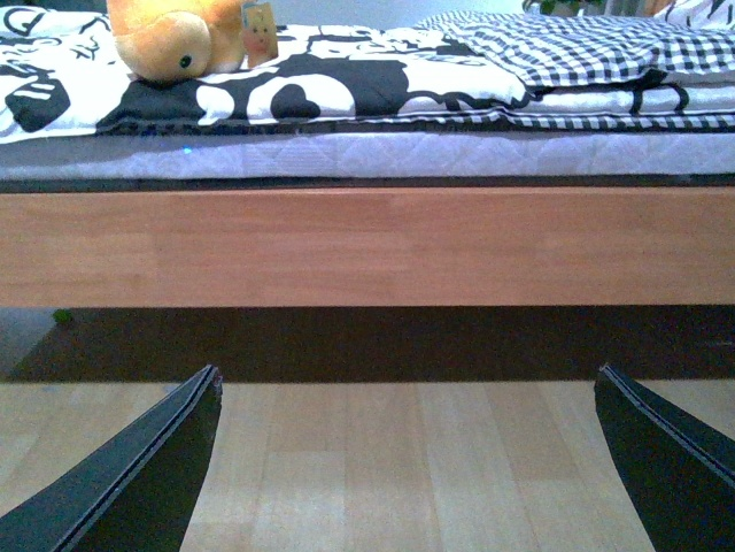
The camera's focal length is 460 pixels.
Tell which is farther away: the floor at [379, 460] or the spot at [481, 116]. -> the floor at [379, 460]
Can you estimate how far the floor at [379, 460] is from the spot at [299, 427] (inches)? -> 6.0 inches
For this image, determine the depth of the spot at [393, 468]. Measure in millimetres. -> 710 millimetres
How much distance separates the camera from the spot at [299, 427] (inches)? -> 30.7 inches
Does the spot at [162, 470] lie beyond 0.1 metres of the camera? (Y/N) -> N
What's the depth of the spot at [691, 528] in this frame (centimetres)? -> 7.5 centimetres
